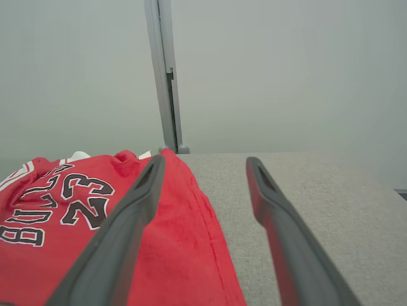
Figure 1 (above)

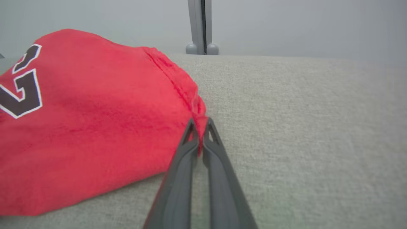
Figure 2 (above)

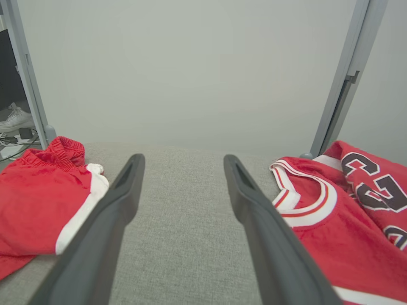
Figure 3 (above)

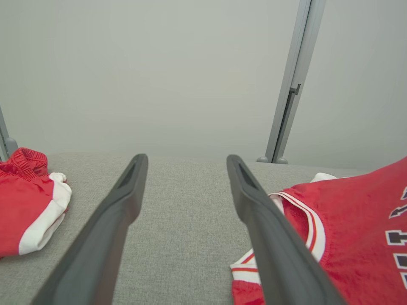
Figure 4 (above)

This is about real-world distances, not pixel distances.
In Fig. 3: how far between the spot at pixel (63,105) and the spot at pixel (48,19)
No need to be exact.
They're about 29 cm apart.
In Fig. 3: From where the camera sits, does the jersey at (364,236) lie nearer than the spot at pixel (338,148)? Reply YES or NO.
YES
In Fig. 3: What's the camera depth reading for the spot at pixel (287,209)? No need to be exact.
Approximately 26 cm.
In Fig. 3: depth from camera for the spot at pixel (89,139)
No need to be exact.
Maybe 80 cm.
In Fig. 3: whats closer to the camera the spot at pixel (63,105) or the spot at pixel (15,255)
Closer: the spot at pixel (15,255)
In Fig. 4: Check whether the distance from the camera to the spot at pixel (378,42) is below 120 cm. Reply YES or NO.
YES
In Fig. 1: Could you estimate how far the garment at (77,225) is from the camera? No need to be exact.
26 cm from the camera.
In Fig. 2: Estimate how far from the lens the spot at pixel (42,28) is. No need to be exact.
The depth is 55 cm.
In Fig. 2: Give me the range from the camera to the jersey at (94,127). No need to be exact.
13 cm from the camera.
